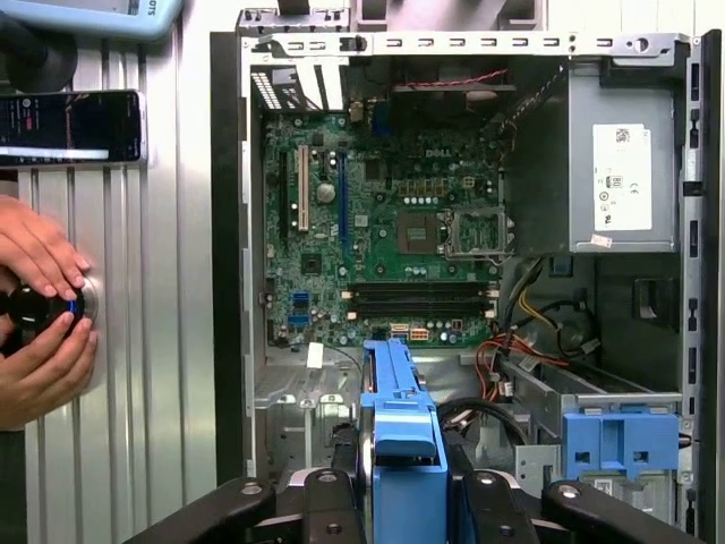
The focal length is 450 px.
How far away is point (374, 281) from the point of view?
465mm

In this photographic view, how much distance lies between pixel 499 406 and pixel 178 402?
0.34 m

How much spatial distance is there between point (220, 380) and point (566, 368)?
319 mm

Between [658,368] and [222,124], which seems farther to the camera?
[658,368]

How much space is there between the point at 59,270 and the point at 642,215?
53.0 cm

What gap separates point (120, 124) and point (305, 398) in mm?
354

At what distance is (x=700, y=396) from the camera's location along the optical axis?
321 millimetres

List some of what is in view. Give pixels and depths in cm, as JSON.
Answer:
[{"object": "phone", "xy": [68, 126], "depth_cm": 46.9}, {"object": "motherboard", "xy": [385, 227], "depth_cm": 46.6}]

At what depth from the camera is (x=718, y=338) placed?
317mm

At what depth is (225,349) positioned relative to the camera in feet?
1.03

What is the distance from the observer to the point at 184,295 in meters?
0.49

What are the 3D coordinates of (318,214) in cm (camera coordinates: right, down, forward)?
(-4.5, -6.5, 46.5)

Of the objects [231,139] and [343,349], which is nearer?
[231,139]

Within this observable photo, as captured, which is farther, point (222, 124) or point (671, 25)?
point (671, 25)

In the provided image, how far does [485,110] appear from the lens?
0.37 meters

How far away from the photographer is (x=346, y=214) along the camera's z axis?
0.46 meters

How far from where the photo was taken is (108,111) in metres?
0.47

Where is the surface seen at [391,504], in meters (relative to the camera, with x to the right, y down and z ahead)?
(0.008, 0.062, 0.121)
